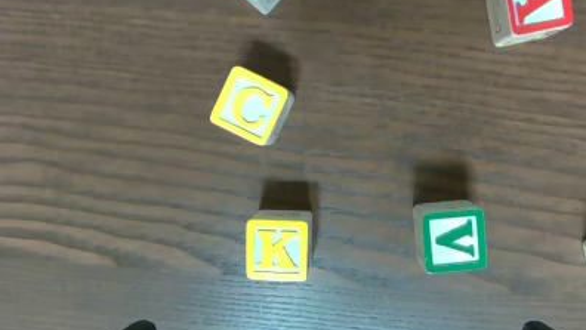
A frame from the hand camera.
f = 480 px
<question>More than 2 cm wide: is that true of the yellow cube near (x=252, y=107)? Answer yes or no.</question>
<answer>Yes.</answer>
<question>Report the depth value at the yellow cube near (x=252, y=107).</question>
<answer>229 mm.</answer>
